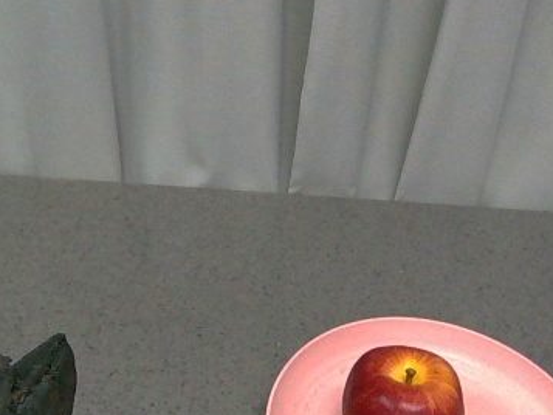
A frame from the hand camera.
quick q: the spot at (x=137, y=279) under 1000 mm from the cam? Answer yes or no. Yes
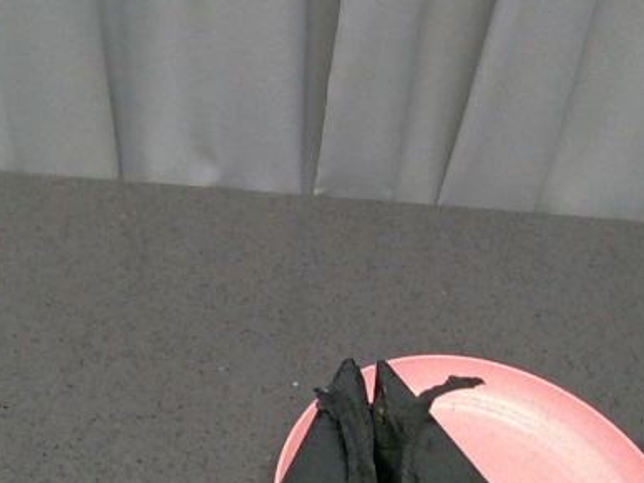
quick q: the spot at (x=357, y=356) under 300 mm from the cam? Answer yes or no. No
